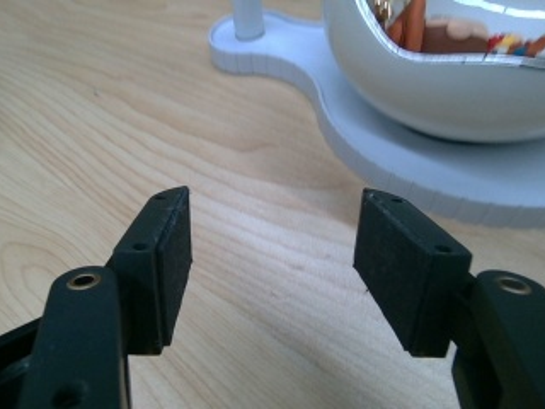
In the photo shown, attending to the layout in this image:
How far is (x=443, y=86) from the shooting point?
0.419 ft

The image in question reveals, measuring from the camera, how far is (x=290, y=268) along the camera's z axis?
0.525 ft

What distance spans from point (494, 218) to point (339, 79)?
10.8 centimetres

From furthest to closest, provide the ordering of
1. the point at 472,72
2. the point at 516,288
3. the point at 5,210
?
the point at 5,210
the point at 472,72
the point at 516,288

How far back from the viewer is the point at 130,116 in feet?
0.761

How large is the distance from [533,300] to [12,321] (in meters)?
0.187

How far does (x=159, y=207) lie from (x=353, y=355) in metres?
0.092

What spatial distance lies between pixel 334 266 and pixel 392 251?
0.071 m

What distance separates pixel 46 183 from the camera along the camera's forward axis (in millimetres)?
203

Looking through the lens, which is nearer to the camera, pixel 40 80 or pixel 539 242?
pixel 539 242

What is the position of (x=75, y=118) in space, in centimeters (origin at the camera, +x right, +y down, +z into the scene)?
(-13.1, -5.8, 23.6)

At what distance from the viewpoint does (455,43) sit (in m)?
0.171

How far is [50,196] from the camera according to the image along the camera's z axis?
0.645 ft

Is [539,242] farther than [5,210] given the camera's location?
No

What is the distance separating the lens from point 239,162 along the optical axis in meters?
0.199

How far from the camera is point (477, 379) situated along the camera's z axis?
0.228ft

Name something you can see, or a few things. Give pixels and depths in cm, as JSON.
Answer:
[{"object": "bowl", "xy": [472, 77], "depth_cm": 12.1}]

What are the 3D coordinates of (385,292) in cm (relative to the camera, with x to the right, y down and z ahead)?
(2.7, 2.1, 9.3)
